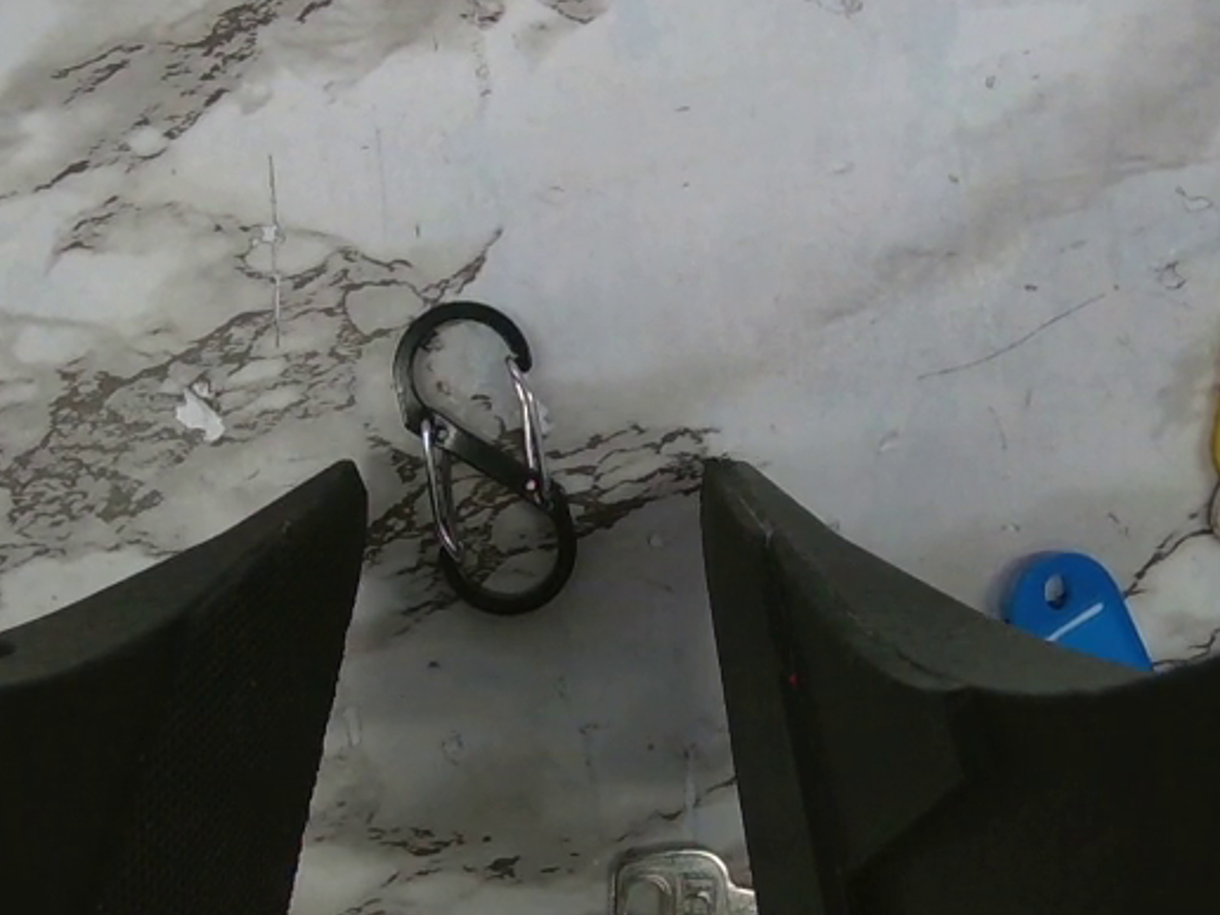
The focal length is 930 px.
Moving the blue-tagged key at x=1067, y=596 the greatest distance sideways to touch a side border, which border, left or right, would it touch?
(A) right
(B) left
B

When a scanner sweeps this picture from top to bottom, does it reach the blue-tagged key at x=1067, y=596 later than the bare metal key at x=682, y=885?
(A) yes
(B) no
B

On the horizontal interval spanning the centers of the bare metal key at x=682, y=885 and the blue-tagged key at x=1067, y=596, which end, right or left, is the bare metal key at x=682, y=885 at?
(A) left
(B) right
A

